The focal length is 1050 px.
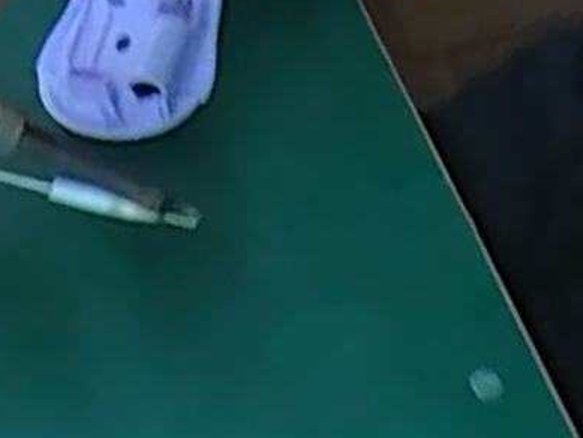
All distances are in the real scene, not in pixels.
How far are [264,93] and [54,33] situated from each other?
0.263ft

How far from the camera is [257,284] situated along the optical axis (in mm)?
364

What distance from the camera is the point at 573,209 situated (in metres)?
0.440

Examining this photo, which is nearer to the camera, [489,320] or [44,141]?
[44,141]

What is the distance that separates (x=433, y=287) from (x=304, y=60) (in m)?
0.108

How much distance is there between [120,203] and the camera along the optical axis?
28.5 centimetres

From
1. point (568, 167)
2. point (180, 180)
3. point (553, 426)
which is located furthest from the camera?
point (568, 167)

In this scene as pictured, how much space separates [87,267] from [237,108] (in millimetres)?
84

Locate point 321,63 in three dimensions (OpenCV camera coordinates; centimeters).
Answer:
(1.2, -6.1, 41.1)

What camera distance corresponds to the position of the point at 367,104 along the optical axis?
0.402m

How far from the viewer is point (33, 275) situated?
0.357 metres

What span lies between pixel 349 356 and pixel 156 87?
0.117 meters

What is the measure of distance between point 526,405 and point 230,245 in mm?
115

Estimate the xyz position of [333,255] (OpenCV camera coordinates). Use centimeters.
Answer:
(1.5, 1.3, 37.3)

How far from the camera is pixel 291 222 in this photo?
377mm

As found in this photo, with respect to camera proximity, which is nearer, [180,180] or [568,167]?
[180,180]

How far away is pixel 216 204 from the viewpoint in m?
0.374

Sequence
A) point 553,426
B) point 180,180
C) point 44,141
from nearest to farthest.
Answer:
point 44,141
point 553,426
point 180,180

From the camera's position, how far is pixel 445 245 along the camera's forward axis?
36.9 centimetres

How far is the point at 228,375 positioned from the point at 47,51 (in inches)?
5.54

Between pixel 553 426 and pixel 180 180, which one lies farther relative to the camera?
pixel 180 180

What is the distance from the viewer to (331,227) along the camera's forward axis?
378 millimetres

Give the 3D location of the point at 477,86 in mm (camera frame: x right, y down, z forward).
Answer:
(93, -66, 522)
